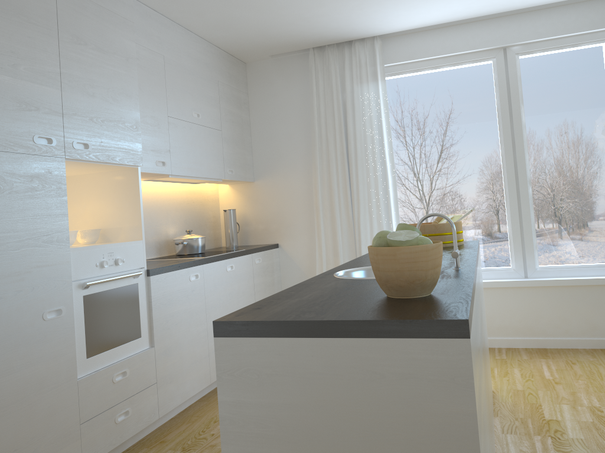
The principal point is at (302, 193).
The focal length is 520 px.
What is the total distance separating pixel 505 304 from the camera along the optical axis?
425cm

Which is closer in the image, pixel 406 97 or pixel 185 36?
pixel 185 36

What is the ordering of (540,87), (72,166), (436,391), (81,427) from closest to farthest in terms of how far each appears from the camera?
(436,391), (81,427), (72,166), (540,87)

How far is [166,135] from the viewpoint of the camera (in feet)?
12.0

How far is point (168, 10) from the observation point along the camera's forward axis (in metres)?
3.68

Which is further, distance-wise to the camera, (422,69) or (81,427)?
(422,69)

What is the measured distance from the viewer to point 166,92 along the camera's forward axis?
3703 mm

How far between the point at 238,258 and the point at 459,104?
7.46 feet

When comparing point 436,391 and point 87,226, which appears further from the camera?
point 87,226

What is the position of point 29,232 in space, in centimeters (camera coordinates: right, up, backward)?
(-117, -17, -225)

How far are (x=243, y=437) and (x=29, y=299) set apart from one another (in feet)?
4.62

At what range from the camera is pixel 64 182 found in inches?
96.9

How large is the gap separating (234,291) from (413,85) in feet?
7.70

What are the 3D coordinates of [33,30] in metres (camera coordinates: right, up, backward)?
(-1.21, 0.74, -2.37)

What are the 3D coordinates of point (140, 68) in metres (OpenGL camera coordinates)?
(-1.06, 0.83, -3.44)

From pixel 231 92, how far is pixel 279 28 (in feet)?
2.62

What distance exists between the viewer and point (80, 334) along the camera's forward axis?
250cm

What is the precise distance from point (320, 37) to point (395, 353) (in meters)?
3.74

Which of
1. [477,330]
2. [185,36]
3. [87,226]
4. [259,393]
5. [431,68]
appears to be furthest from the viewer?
[431,68]

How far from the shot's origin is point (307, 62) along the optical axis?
4.84 m

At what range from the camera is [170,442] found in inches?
114

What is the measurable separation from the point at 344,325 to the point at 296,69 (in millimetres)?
3982

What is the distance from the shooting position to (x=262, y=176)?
497 cm
